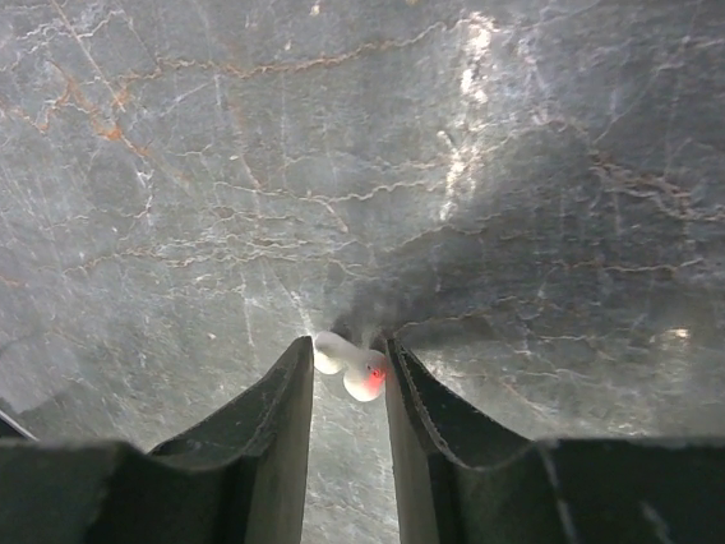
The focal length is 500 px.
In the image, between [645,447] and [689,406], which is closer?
[645,447]

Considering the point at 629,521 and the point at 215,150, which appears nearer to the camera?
the point at 629,521

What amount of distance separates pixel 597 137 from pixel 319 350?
0.337ft

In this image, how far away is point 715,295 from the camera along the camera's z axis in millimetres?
103

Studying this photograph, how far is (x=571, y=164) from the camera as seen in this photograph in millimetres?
107

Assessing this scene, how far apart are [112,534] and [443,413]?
0.212ft

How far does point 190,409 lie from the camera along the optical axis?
0.245 meters

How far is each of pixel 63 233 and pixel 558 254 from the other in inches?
8.91

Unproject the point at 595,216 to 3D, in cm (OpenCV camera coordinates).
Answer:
(5.1, -1.2, 10.9)

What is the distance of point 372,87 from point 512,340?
0.074 m

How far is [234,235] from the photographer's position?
173 millimetres

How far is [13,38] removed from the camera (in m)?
0.193

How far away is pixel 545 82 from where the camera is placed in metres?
0.103

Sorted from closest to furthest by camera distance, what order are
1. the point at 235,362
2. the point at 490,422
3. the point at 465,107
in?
the point at 490,422, the point at 465,107, the point at 235,362

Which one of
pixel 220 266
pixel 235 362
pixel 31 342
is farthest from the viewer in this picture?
pixel 31 342

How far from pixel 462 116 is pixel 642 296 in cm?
5.7

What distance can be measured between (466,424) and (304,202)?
0.290 feet

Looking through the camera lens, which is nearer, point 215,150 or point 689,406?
point 689,406

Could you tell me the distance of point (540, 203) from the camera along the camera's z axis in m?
0.114

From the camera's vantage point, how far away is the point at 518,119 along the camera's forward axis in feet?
0.356

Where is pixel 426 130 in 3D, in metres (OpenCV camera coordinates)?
(0.015, -0.034, 0.121)

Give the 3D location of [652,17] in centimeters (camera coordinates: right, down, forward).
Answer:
(5.2, -4.5, 9.0)

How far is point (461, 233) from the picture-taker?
0.127 m
